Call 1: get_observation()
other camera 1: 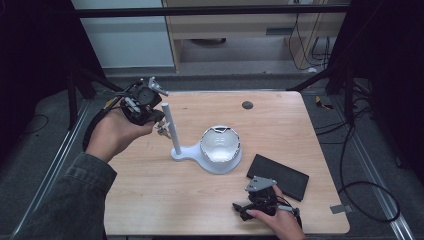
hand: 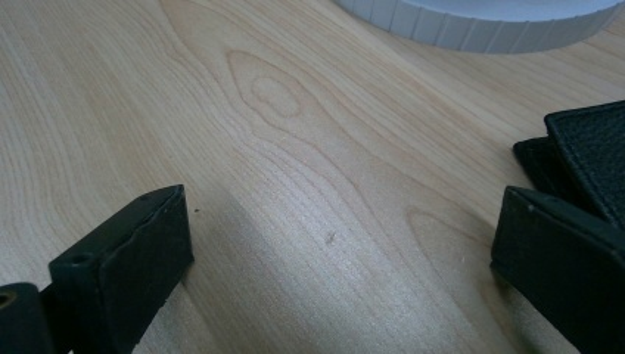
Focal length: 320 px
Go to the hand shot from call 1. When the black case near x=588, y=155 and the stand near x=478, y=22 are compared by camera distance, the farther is the stand.
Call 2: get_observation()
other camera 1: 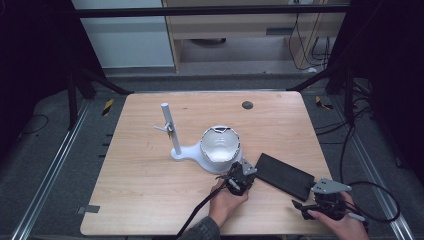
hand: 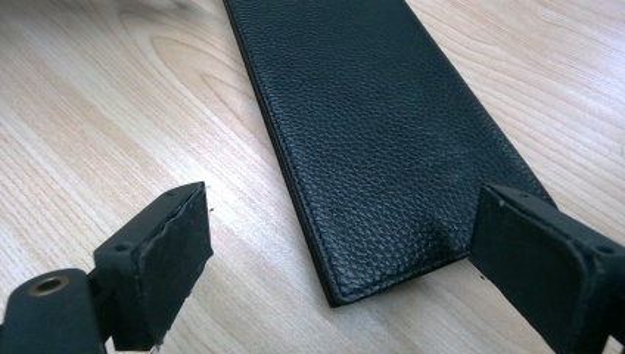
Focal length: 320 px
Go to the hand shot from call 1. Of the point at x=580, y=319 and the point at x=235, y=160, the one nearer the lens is the point at x=580, y=319.
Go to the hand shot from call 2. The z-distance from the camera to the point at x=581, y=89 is 18.0cm.
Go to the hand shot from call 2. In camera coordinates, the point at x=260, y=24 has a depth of 17.1cm.
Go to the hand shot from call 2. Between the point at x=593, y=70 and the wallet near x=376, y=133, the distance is 15.5cm.
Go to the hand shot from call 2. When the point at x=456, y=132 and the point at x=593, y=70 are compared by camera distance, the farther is the point at x=593, y=70.
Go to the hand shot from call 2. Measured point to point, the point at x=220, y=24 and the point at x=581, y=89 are 20.7cm apart.
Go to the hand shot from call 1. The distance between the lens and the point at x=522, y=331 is 8.7cm.
